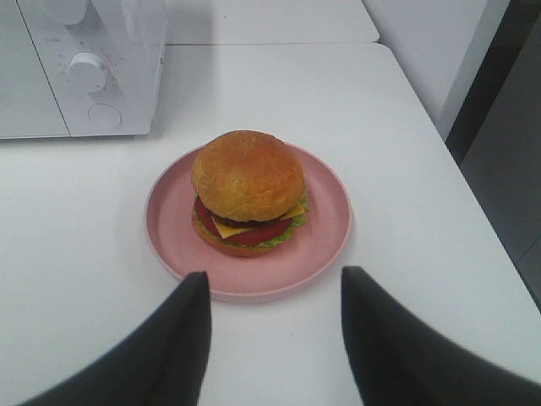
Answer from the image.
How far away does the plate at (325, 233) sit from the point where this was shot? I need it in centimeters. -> 44.1 cm
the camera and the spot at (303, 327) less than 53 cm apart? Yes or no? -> yes
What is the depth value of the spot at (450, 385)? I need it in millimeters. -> 63 mm
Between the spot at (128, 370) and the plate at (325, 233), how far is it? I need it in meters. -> 0.379 m
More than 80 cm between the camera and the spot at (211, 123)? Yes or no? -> no
